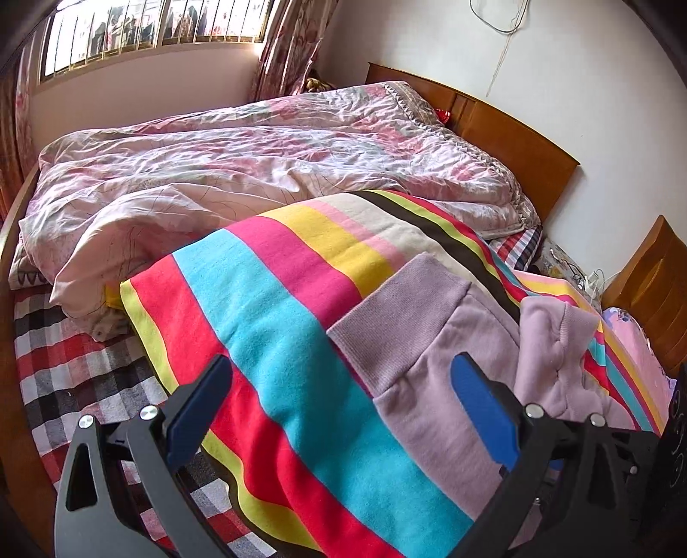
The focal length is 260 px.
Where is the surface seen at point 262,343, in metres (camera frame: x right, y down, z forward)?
(-0.055, 0.042, 0.173)

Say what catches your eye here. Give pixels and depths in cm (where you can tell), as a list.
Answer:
- cluttered bedside table [566, 266]: 99.4 cm
- waistband [399, 326]: 19.2 cm
- crumpled pink floral quilt [214, 171]: 43.5 cm
- checked sheet [64, 365]
- wooden headboard [515, 128]: 104.0 cm

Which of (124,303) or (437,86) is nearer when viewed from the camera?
(124,303)

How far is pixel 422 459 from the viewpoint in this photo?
0.461ft

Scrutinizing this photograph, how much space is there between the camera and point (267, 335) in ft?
0.574

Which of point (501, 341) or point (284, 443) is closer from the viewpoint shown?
point (284, 443)

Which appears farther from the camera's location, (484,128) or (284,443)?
(484,128)

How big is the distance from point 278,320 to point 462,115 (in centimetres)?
162.7

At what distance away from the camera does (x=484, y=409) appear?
0.252ft

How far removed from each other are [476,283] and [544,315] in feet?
0.272

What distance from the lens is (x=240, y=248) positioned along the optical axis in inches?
9.04

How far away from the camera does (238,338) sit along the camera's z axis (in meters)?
0.177

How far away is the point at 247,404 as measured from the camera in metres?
0.156

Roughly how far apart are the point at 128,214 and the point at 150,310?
0.608 feet

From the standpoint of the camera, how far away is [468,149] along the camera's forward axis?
112.4cm

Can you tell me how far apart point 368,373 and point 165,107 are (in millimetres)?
1787

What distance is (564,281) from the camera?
15.94 inches

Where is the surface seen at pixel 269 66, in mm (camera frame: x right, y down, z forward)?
(-478, -1409, 1257)
